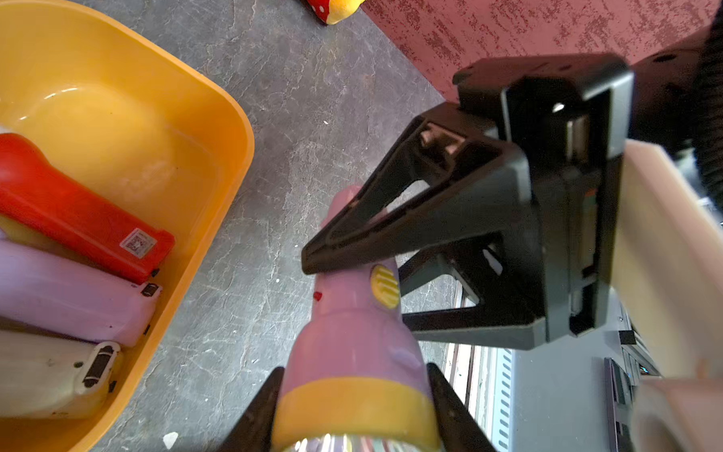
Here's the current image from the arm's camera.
Which one is less deep in the scene, the spot at pixel (282, 25) or the lilac flashlight at (347, 340)?
lilac flashlight at (347, 340)
I'd like the distance from the camera to the spot at pixel (556, 389). I need it in cm.
44.1
Now determine: the spot at pixel (302, 400) or the spot at pixel (243, 215), which is farther from the camera?
spot at pixel (243, 215)
How far apart are the lilac flashlight at (347, 340) and the spot at pixel (243, 215) in real space, point to point? I need it in cm.
21.8
